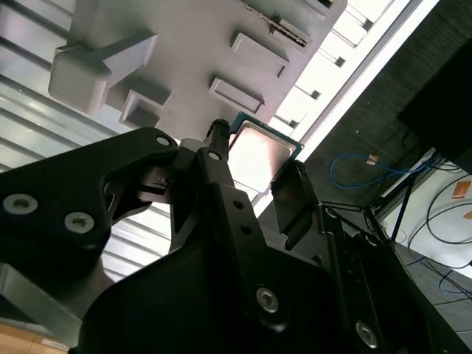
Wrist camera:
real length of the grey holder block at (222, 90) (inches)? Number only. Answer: 2.2
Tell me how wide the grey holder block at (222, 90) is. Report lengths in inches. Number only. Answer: 0.7
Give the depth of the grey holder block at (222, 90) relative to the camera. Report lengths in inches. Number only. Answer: 11.7
